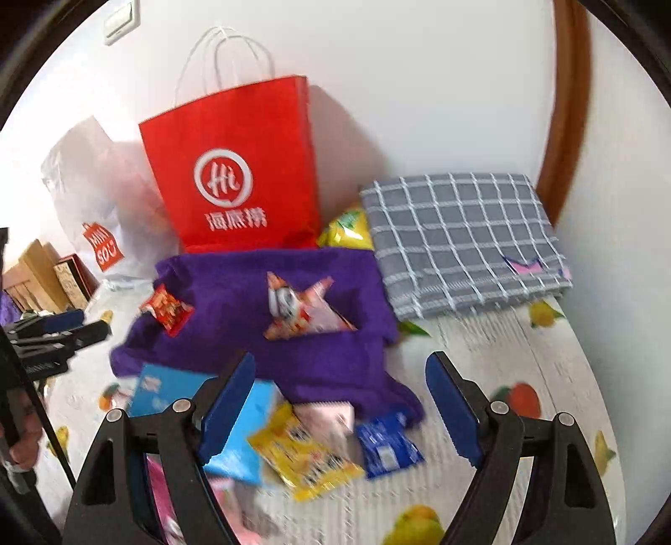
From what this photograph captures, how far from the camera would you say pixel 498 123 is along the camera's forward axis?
327 millimetres

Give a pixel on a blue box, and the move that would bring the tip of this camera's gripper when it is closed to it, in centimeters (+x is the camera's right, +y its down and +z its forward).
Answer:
[239, 436], offset (-7.9, 7.9, 3.3)

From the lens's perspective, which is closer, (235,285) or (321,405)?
(321,405)

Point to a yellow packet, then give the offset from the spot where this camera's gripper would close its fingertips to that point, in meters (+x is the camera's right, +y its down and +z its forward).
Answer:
[302, 457], offset (-0.029, 0.086, 0.024)

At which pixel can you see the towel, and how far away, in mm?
[235, 285], 364 mm

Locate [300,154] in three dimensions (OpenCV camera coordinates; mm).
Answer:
(-49, -157, 281)

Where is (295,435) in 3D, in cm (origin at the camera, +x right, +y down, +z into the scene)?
(-3.5, 11.4, 17.2)

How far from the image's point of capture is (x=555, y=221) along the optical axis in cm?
39.9

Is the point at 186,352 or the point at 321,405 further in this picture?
the point at 186,352

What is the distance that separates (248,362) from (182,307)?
29.2 centimetres

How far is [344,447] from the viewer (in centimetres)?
19.2

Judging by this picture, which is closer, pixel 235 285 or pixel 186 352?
pixel 186 352

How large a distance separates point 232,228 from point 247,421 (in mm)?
274

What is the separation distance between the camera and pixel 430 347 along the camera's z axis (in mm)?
280

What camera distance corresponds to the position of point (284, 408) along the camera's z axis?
0.663 ft

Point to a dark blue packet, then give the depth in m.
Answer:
[388,445], 0.190 m

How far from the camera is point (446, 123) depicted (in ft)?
1.117

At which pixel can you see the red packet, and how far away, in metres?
(167,310), 0.301 metres

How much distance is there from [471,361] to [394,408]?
117 mm

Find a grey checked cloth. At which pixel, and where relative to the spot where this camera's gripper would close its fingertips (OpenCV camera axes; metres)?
(461, 239), offset (0.178, -0.105, 0.221)

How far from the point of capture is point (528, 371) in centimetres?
23.9

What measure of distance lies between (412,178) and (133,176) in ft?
1.524

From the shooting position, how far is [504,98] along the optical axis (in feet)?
0.954
